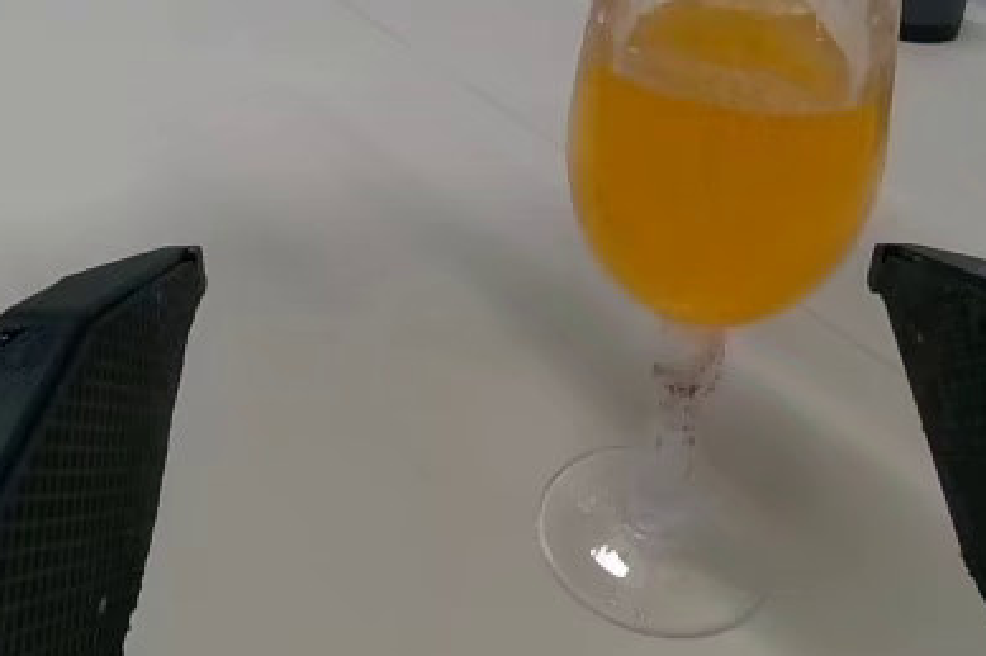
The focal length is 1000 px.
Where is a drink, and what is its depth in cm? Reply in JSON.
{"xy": [723, 132], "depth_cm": 21.1}
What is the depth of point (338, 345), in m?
0.352
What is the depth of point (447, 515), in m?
0.286
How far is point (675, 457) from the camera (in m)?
0.278
